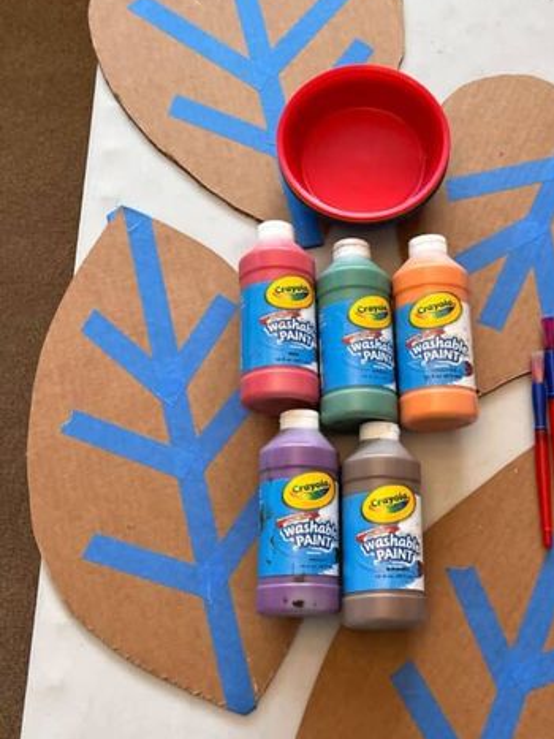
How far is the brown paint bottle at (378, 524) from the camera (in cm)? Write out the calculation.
Endpoints: (383, 422), (383, 629)
Actual size ≈ 16.3 cm
Size in pixels = 629 − 422 = 207 px
Focal length ≈ 870 px
Distance from the camera = focal length × actual size ÷ size in pixels = 870 × 16.3 ÷ 207 = 68.5 cm
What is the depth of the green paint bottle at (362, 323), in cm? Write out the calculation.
Endpoints: (350, 238), (356, 429)
Actual size ≈ 16.1 cm
Size in pixels = √((356 − 350)² + (429 − 238)²) = 191 px
Distance from the camera = focal length × actual size ÷ size in pixels = 870 × 16.1 ÷ 191 = 73.3 cm
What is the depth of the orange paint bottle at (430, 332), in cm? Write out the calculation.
Endpoints: (428, 233), (440, 429)
Actual size ≈ 16.6 cm
Size in pixels = √((440 − 428)² + (429 − 233)²) = 196 px
Distance from the camera = focal length × actual size ÷ size in pixels = 870 × 16.6 ÷ 196 = 73.7 cm
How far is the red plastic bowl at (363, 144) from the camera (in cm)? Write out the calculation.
Endpoints: (276, 144), (450, 144)
Actual size ≈ 16.3 cm
Size in pixels = 450 − 276 = 174 px
Distance from the camera = focal length × actual size ÷ size in pixels = 870 × 16.3 ÷ 174 = 81.5 cm
